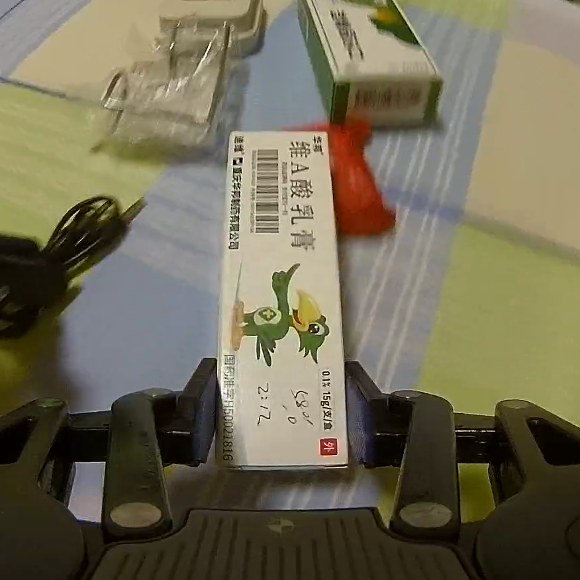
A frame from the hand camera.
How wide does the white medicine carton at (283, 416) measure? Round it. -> 4 cm
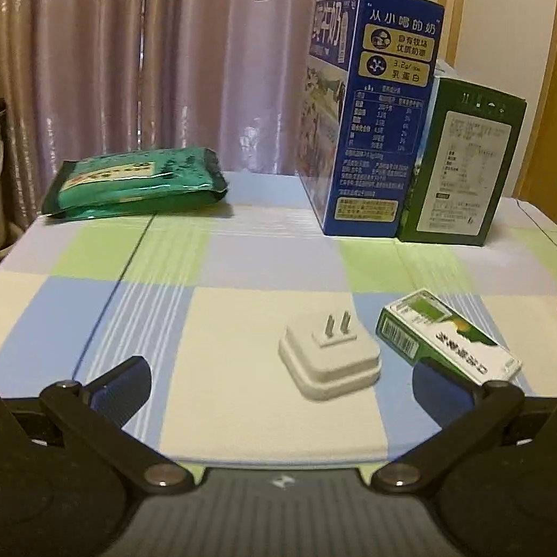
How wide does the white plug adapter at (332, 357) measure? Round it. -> 7 cm
